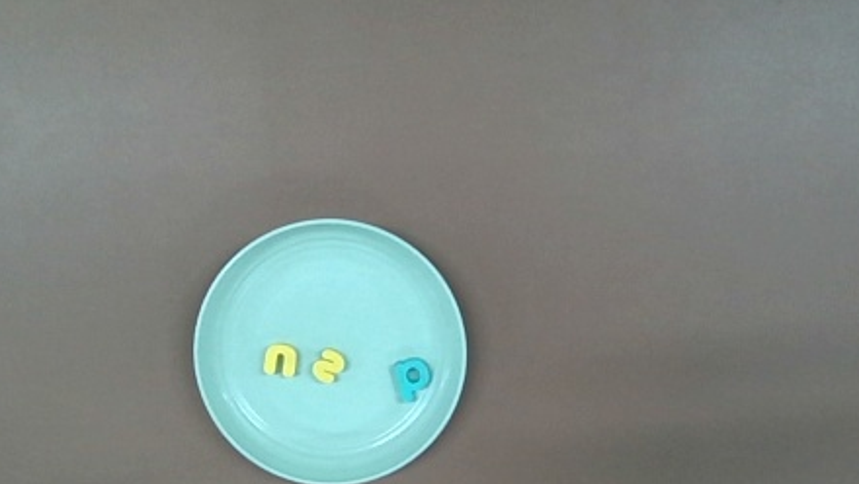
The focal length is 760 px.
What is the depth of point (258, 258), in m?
0.550
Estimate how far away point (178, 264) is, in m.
0.566
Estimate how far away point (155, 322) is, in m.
0.573
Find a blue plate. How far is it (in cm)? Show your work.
Location: (334, 291)
Endpoints: (194, 352), (465, 352)
Size in the image = 465 − 194 = 271 px
Actual size ≈ 19.9 cm
Distance = focal length × actual size ÷ size in the image = 760 × 19.9 ÷ 271 = 55.8 cm
